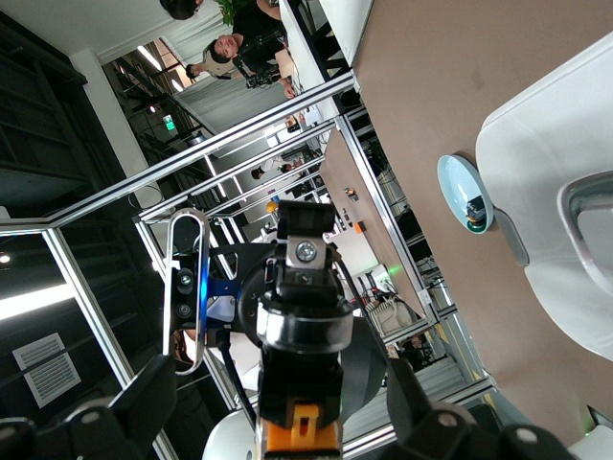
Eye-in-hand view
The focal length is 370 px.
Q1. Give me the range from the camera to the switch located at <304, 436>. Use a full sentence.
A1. The camera sees the switch located at <304, 436> at a depth of 12.8 cm.

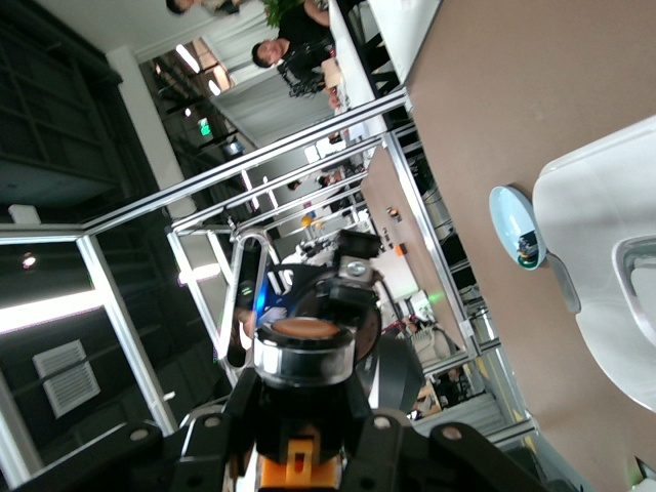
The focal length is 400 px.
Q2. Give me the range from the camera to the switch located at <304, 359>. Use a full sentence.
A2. The camera sees the switch located at <304, 359> at a depth of 13.5 cm.

